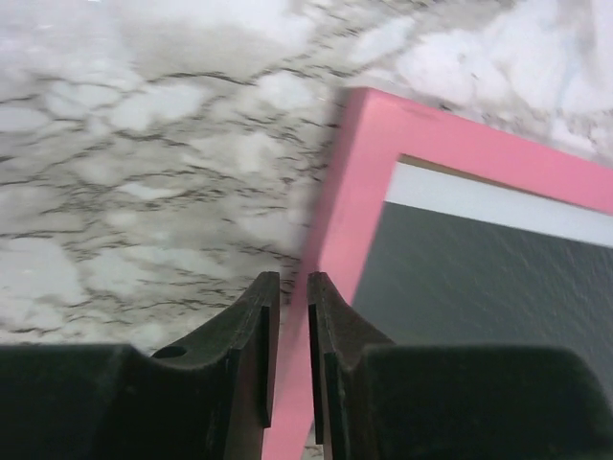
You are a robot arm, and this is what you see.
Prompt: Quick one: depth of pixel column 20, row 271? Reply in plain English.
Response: Pixel column 20, row 271 lies at roughly 142 millimeters from the camera.

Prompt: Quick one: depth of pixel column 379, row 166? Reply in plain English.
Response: Pixel column 379, row 166 lies at roughly 145 millimeters from the camera.

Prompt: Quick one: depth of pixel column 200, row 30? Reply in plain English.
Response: Pixel column 200, row 30 lies at roughly 132 millimeters from the camera.

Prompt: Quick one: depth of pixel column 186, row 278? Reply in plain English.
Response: Pixel column 186, row 278 lies at roughly 159 millimeters from the camera.

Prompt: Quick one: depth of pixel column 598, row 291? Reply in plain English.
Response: Pixel column 598, row 291 lies at roughly 216 millimeters from the camera.

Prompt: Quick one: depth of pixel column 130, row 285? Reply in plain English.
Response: Pixel column 130, row 285 lies at roughly 154 millimeters from the camera.

